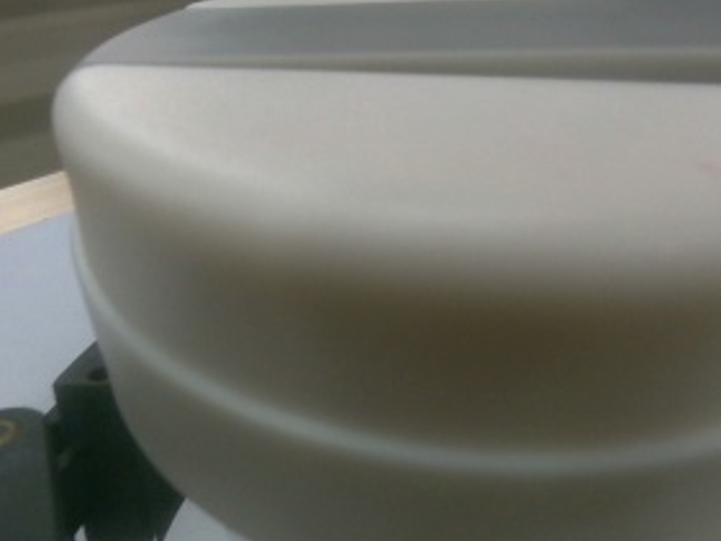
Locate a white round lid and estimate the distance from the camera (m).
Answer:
(488, 306), 0.043 m

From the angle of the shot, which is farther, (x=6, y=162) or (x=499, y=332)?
(x=6, y=162)

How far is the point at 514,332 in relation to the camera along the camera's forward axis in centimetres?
4.4

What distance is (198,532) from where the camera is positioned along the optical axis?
0.426 ft

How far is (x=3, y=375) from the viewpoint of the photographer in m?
0.180

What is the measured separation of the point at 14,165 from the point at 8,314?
123.6 centimetres

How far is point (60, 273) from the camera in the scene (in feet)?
0.744

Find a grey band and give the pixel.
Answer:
(550,39)

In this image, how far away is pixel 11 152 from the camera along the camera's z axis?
122.4 centimetres

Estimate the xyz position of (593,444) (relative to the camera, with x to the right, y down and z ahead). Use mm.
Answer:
(21, 15, 48)

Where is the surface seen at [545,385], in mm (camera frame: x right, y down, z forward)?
(15, 10, 45)

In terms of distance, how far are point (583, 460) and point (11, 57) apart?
4.586 feet

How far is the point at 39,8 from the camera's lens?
114.6 centimetres

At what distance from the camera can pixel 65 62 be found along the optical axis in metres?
1.215

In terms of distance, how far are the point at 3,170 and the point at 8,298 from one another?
122.5 centimetres

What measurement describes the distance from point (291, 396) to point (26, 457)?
30 millimetres

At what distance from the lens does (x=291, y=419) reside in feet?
0.170

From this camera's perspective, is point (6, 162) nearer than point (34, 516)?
No
